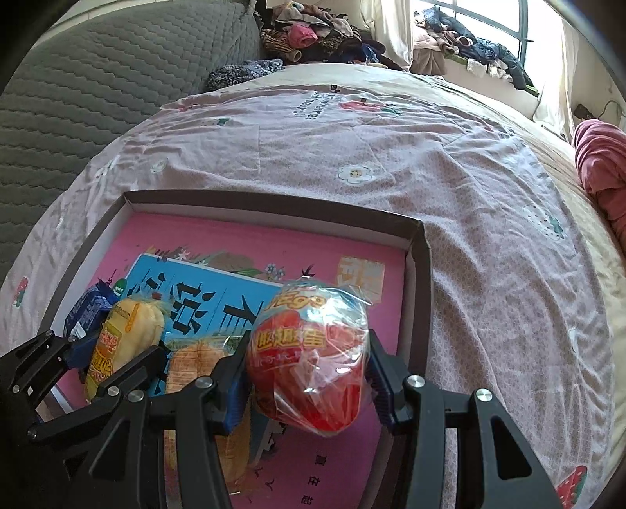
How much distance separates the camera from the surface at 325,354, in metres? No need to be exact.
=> The camera is 0.08 metres from the surface at 325,354.
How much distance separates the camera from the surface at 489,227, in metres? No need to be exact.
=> The camera is 0.17 metres from the surface at 489,227.
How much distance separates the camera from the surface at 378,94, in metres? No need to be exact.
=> The camera is 0.43 metres from the surface at 378,94.
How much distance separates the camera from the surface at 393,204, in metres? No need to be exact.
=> The camera is 0.19 metres from the surface at 393,204.
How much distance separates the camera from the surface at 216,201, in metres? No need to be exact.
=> The camera is 0.19 metres from the surface at 216,201.
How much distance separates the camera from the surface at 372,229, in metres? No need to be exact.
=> The camera is 0.16 metres from the surface at 372,229.
